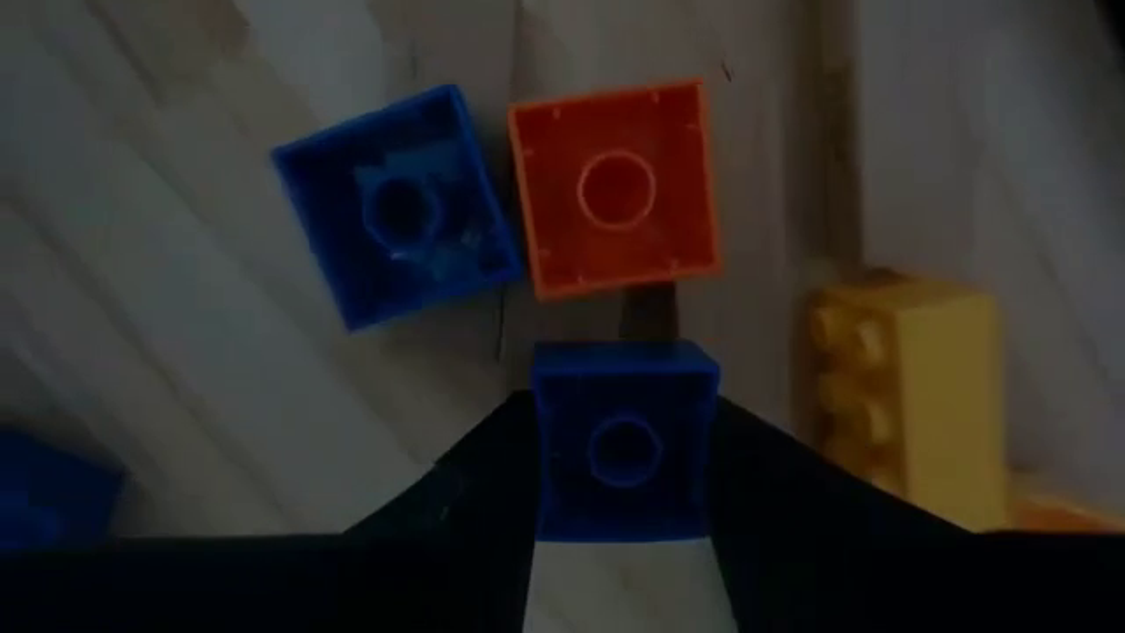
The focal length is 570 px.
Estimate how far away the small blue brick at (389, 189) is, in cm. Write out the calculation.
Physical span: about 3.3 cm
Edges: (364, 117), (430, 303)
Span in the image = sqrt((430 - 364)^2 + (303 - 117)^2) = 197 px
Distance = focal length * physical span / span in the image = 570 * 3.3 / 197 = 9.5 cm
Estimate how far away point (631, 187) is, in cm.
10.2
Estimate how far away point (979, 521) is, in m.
0.117
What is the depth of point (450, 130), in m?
0.102
